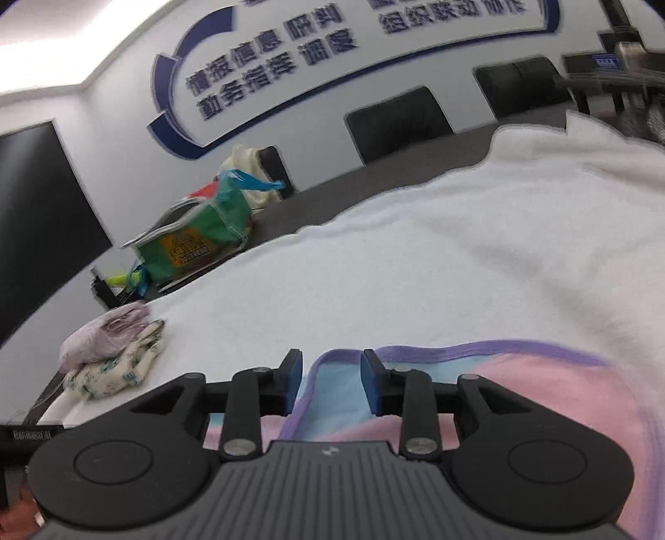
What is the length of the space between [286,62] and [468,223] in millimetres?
2106

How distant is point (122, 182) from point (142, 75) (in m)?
0.900

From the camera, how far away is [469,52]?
166.5 cm

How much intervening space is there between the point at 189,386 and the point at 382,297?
0.783 feet

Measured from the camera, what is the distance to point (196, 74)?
1768 millimetres

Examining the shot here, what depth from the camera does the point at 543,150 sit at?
39.5cm

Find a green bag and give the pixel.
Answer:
[195, 245]

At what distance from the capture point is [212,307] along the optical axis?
44.4 centimetres

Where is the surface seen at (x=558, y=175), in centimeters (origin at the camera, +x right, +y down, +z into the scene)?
(34.3, -16.1, 35.7)

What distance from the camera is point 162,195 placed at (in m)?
2.134

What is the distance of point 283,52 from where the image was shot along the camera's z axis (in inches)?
68.49

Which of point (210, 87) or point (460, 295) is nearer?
point (460, 295)

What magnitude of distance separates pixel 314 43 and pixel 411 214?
6.654 ft

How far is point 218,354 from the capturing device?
0.322 m

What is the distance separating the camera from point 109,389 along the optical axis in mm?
313

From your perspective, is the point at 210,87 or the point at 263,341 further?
the point at 210,87

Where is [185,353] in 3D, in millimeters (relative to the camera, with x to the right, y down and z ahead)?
(-183, 89, 353)
